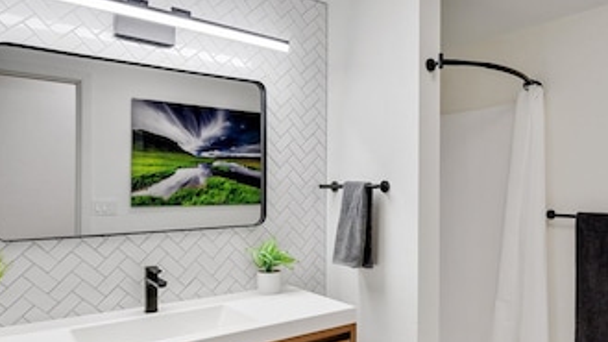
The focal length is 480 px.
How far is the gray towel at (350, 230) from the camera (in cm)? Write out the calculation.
Edges: (353, 180), (351, 267)
Physical size ≈ 38.5 cm
Size in the image = √((353 − 351)² + (267 − 180)²) = 87 px
Depth = focal length × physical size ÷ size in the image = 480 × 38.5 ÷ 87 = 212.4 cm
